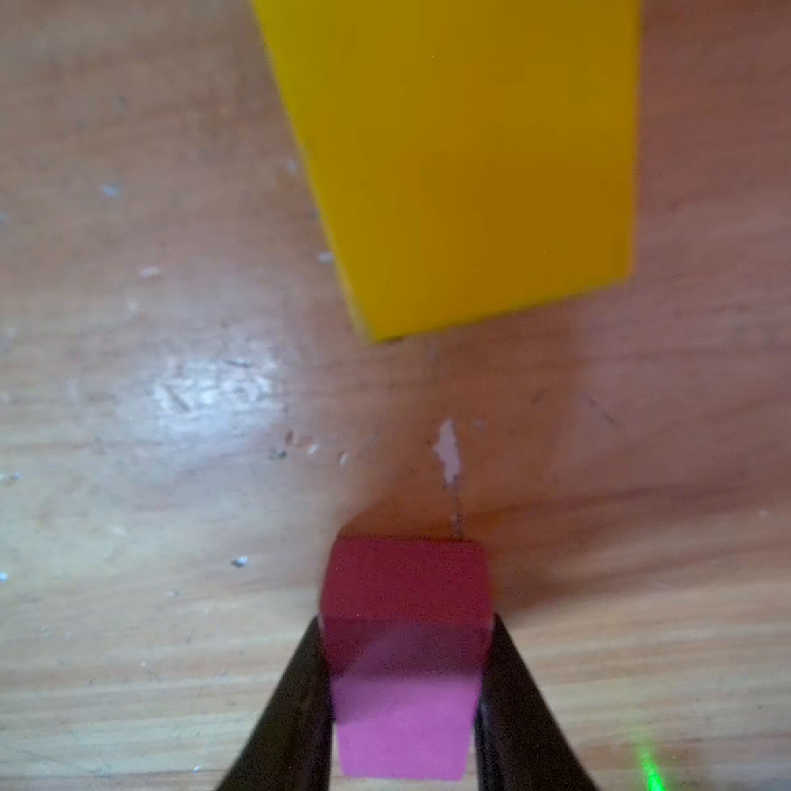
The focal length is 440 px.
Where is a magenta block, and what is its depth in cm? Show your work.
Position in the image: (404, 608)
Opposite edges: (326, 655), (484, 661)
Size in pixels = √((484 − 326)² + (661 − 655)²) = 158 px
Real size ≈ 2.8 cm
Depth = focal length × real size / size in pixels = 440 × 2.8 / 158 = 7.8 cm
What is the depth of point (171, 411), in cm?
7.1
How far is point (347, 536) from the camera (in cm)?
8.5
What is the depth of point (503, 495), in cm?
7.9
